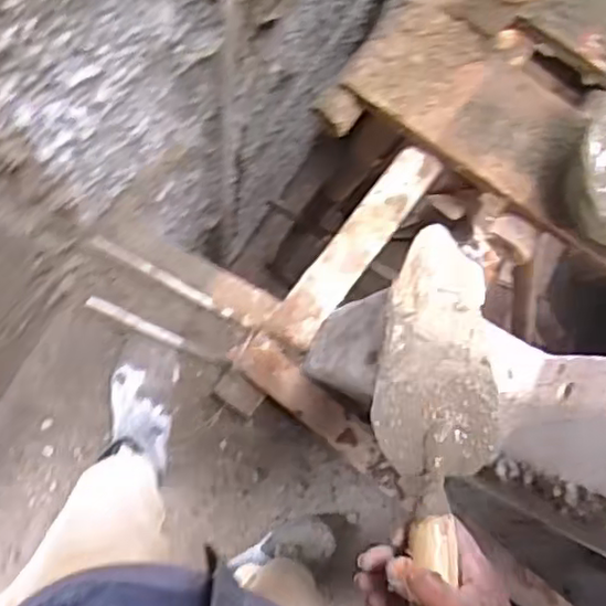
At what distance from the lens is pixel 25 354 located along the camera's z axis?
114.8 cm

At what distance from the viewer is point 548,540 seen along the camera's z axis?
1.275 metres

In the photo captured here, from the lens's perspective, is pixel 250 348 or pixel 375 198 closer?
pixel 250 348

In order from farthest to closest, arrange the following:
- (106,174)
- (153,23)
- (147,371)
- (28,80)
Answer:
(147,371)
(106,174)
(153,23)
(28,80)

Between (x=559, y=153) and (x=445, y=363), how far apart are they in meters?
0.657

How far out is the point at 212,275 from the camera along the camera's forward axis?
3.830 feet

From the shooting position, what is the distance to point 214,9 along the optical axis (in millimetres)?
891

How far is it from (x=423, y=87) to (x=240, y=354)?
492 mm

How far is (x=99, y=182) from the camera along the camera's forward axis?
101.0 centimetres

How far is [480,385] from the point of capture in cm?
51.8

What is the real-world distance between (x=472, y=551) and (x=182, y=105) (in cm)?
83.3

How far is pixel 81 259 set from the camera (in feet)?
3.707

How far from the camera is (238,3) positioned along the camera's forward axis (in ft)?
3.084

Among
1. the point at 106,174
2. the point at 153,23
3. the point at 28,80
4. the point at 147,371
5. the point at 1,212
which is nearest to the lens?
the point at 28,80

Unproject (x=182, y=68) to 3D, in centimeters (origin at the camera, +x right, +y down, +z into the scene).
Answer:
(-16.2, -31.6, 98.2)

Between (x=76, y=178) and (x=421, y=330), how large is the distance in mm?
556

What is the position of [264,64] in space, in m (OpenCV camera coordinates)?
(-0.076, -0.472, 1.437)

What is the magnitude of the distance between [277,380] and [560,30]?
2.325ft

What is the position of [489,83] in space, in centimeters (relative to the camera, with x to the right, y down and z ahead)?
(28.7, -33.8, 110.7)

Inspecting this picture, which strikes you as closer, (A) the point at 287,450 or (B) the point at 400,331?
(B) the point at 400,331

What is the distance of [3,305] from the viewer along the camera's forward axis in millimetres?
886

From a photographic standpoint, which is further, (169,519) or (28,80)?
(169,519)

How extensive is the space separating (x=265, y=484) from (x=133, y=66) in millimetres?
702
